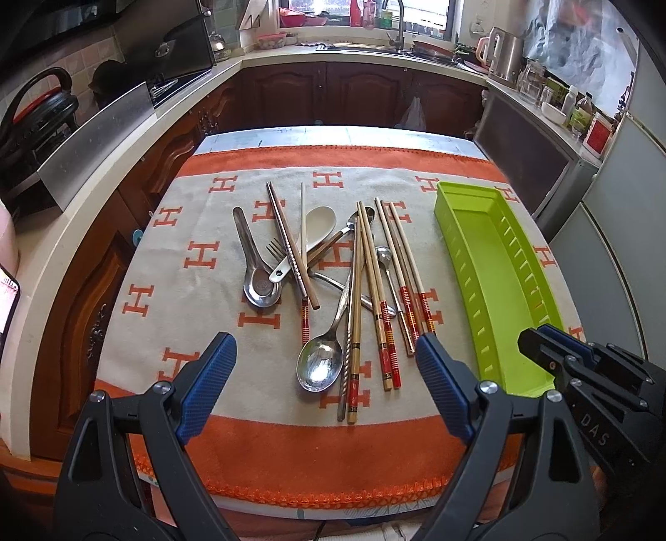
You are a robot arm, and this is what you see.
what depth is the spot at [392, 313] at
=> 0.262 m
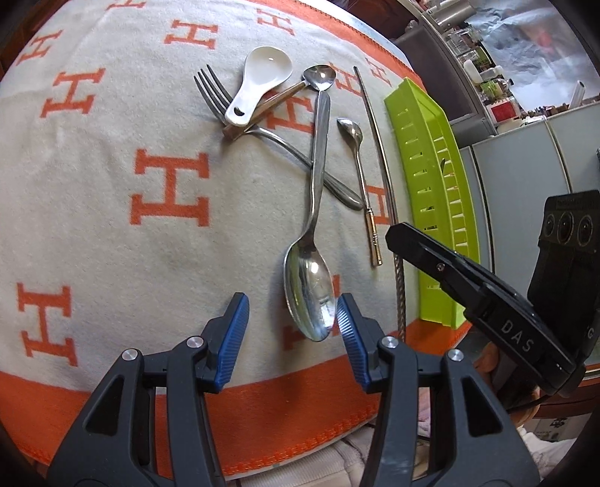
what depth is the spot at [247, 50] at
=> 0.153 m
